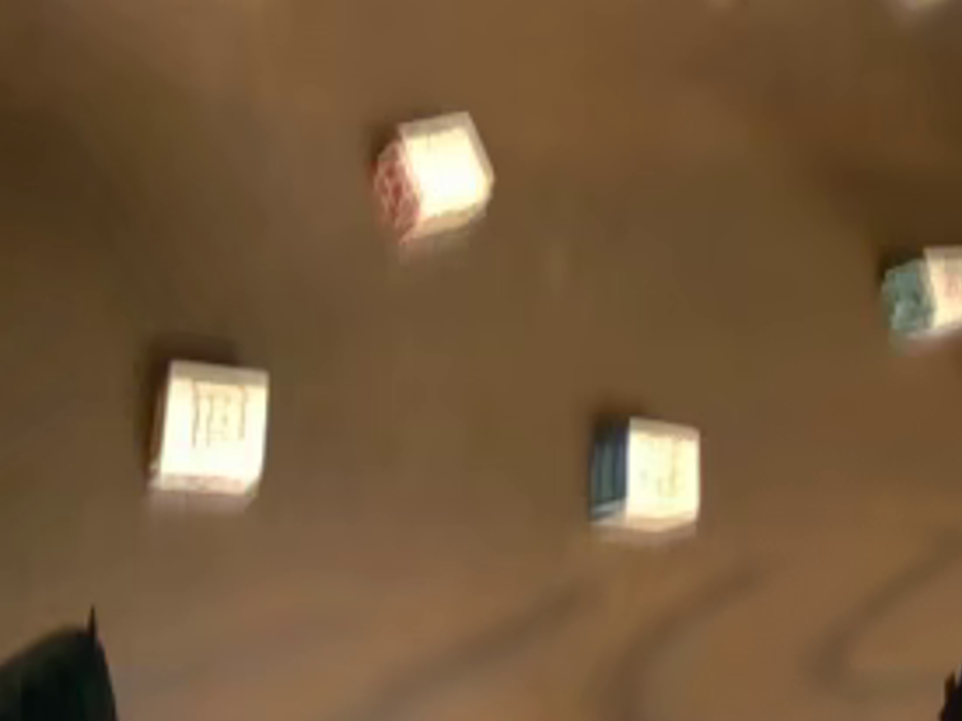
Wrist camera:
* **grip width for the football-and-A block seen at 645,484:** 4 centimeters
